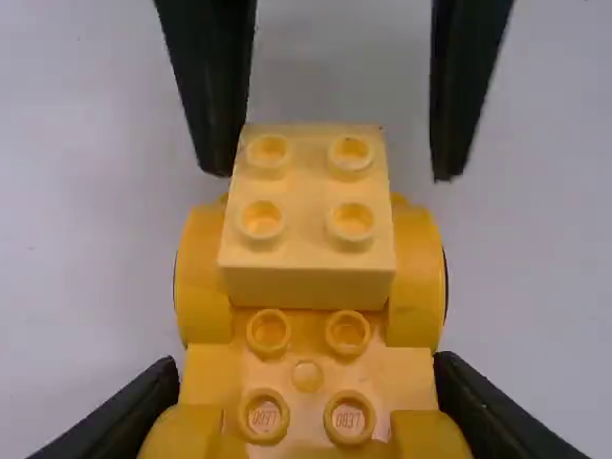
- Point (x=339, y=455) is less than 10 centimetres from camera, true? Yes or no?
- Yes.
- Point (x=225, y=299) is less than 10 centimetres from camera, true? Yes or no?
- Yes.
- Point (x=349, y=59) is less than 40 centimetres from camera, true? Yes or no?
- Yes.
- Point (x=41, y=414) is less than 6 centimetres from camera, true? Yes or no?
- No.
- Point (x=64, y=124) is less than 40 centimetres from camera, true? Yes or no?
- Yes.
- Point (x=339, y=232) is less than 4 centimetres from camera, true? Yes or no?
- No.
